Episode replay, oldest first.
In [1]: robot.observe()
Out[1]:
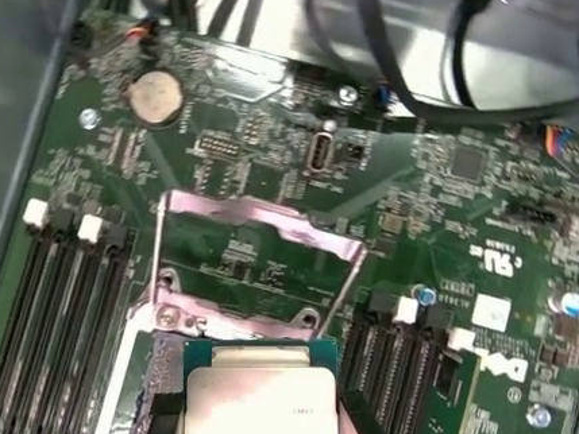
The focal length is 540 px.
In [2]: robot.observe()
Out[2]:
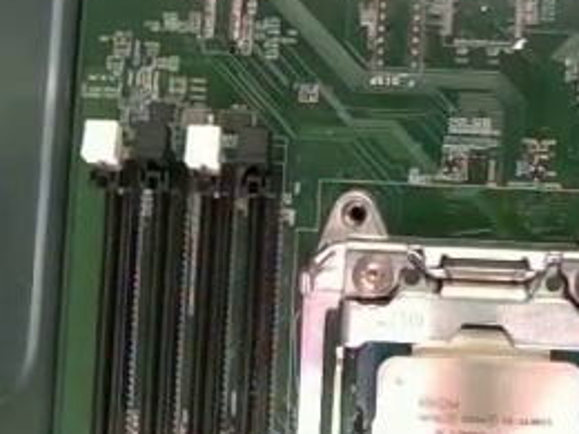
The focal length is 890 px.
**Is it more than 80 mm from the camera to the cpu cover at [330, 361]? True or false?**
true

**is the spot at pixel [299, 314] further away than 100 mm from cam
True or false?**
true

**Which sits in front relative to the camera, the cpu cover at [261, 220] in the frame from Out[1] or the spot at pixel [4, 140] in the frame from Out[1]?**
the spot at pixel [4, 140] in the frame from Out[1]

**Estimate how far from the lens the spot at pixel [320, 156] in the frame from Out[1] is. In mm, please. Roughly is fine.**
196 mm

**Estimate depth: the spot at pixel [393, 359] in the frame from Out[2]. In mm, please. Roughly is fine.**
182 mm

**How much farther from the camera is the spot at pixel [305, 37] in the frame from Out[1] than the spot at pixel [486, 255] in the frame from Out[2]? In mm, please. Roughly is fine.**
43 mm

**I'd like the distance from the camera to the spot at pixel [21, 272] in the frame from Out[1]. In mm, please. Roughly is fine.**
194 mm

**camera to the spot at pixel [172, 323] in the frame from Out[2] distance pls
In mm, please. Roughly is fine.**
194 mm

